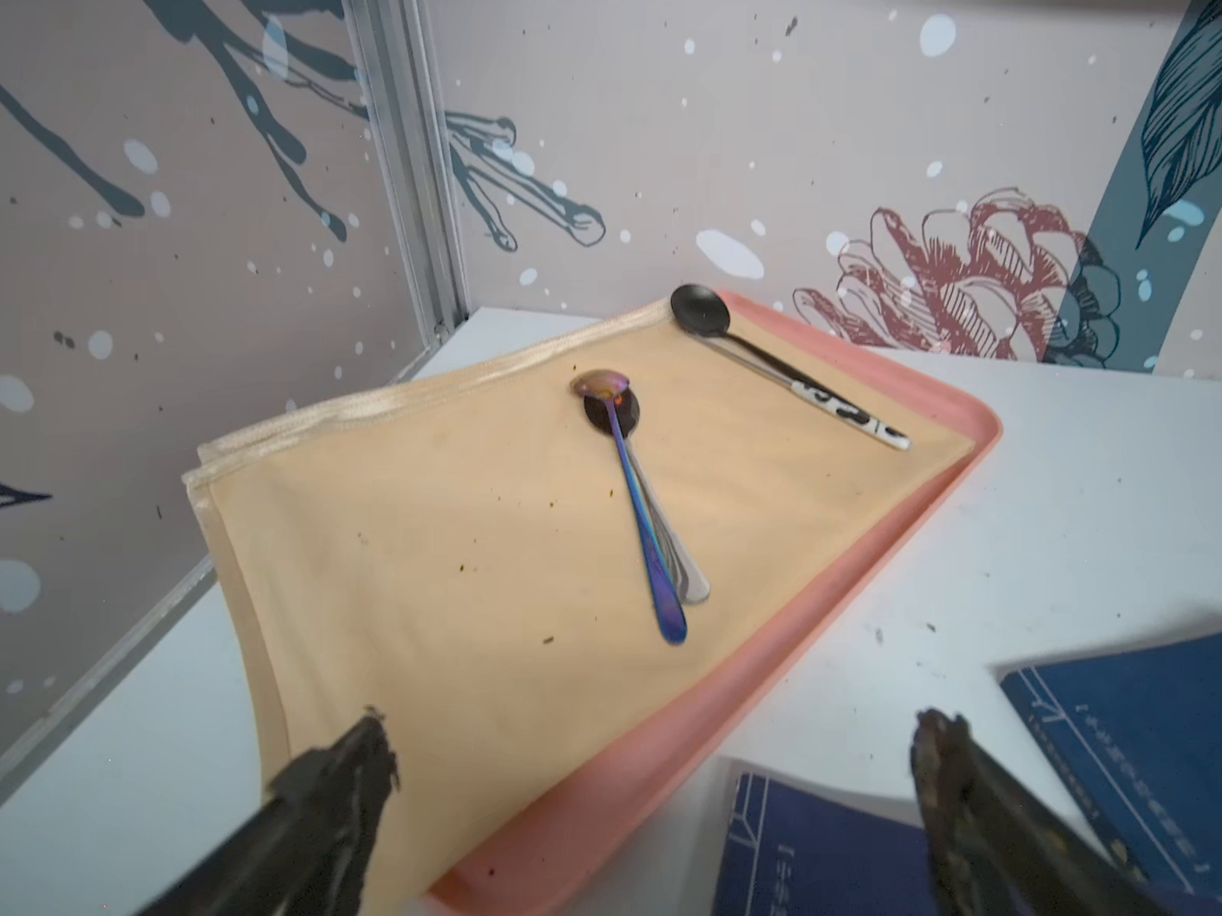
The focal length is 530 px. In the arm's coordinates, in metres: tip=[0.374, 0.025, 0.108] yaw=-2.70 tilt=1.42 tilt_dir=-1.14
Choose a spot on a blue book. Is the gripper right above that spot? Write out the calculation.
Blue book: pixel (806, 856)
Spot straight below the gripper: below the picture
Gap right in the picture: about 0.054 m
Gap up in the picture: about 0.016 m
Picture right, in the arm's axes = (cos(yaw), sin(yaw)) = (cos(-2.70), sin(-2.70)) = (-0.904, -0.427)
Picture up, in the arm's axes = (-sin(yaw), cos(yaw)) = (0.427, -0.904)
Move = gap right * picture right + gap up * picture up = 0.054 * (-0.904, -0.427) + 0.016 * (0.427, -0.904) = (-0.042, -0.038) m
Goal = tip + move = (0.374, 0.025) + (-0.042, -0.038) = (0.332, -0.013) m
Distance to move = sqrt((-0.042)^2 + (-0.038)^2) = 0.057 m
Lined up (within 0.02 m)? 0.057 >= 0.02, so no
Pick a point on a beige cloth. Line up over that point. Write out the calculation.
Beige cloth: pixel (465, 564)
Spot straight below the gripper: below the picture
Gap right in the picture: about -0.083 m
Gap up in the picture: about 0.124 m
Picture right, in the arm's axes = (cos(yaw), sin(yaw)) = (cos(-2.70), sin(-2.70)) = (-0.904, -0.427)
Picture up, in the arm's axes = (-sin(yaw), cos(yaw)) = (0.427, -0.904)
Move = gap right * picture right + gap up * picture up = -0.083 * (-0.904, -0.427) + 0.124 * (0.427, -0.904) = (0.128, -0.077) m
Goal = tip + move = (0.374, 0.025) + (0.128, -0.077) = (0.502, -0.052) m
Distance to move = sqrt(0.128^2 + (-0.077)^2) = 0.149 m
Lined up before moving (within 0.02 m)? 0.149 >= 0.02, so no
